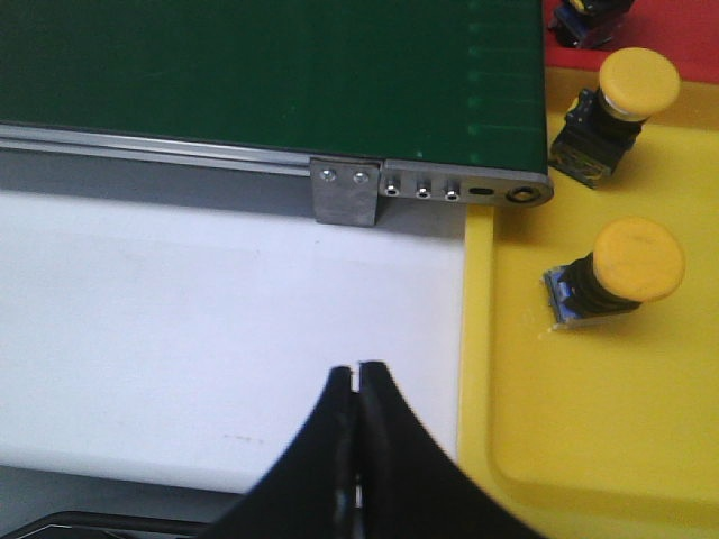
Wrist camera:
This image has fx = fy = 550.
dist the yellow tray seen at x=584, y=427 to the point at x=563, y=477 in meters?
0.027m
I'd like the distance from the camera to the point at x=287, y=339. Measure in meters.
0.294m
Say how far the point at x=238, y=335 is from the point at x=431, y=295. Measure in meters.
0.107m
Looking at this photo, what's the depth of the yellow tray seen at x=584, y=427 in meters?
0.281m
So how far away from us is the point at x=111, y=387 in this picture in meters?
0.283m
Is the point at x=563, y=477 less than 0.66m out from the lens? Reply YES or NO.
YES
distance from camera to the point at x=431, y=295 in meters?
0.304m
